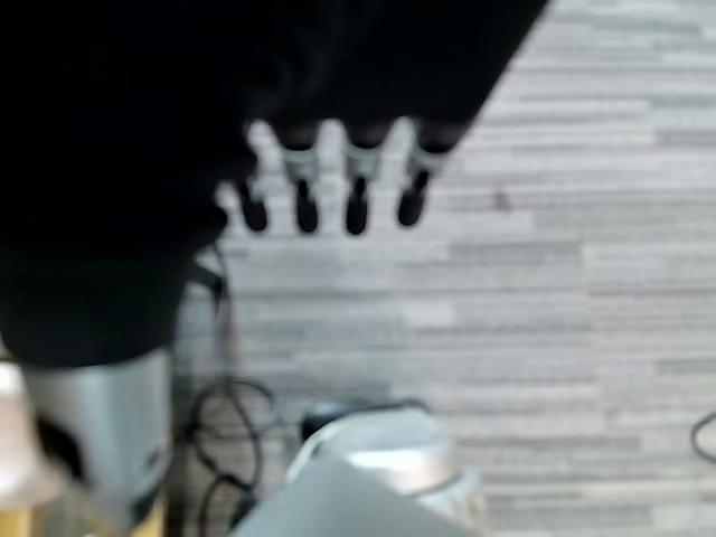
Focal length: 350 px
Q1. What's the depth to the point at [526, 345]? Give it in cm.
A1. 54.4 cm

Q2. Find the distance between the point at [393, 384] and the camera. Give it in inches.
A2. 21.2 in

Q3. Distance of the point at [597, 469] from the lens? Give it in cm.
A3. 51.2 cm

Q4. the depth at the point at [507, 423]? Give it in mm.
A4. 524 mm

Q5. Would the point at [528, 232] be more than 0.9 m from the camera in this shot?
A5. no

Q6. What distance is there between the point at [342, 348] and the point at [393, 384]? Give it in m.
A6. 0.094 m

